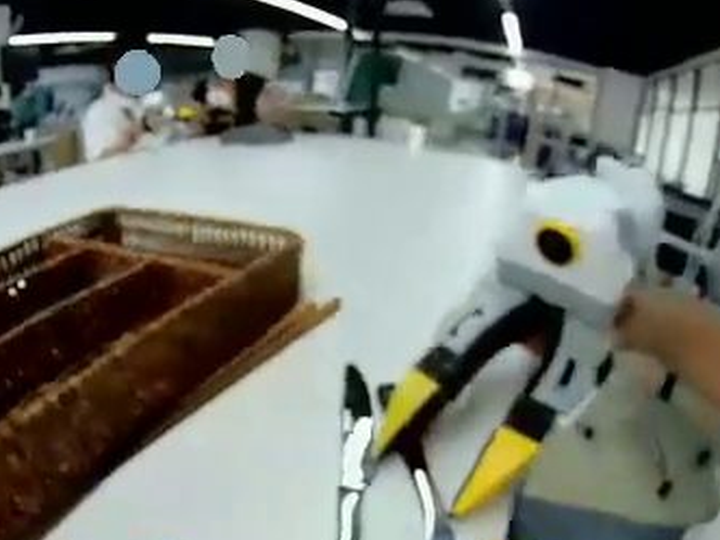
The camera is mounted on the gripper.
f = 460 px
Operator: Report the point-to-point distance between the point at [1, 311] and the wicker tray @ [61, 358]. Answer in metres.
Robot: 0.086 m
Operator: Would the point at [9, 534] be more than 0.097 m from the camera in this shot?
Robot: yes
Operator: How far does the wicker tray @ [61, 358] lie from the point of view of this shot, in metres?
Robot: 0.243 m
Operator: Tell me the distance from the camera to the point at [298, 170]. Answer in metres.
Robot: 0.967 m
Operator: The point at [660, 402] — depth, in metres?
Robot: 1.573 m
